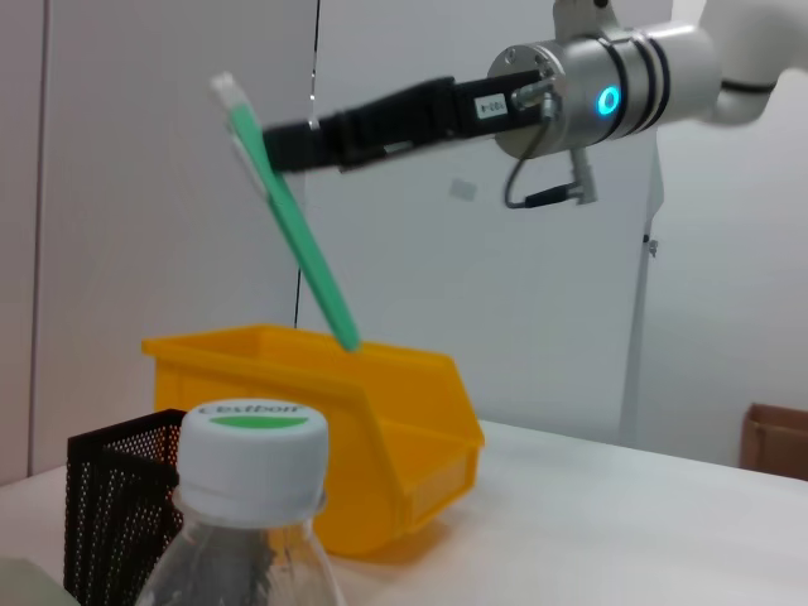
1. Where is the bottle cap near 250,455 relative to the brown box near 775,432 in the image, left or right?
left
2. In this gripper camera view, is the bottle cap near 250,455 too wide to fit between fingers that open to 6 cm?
no
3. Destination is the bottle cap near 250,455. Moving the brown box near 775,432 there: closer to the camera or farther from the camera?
closer
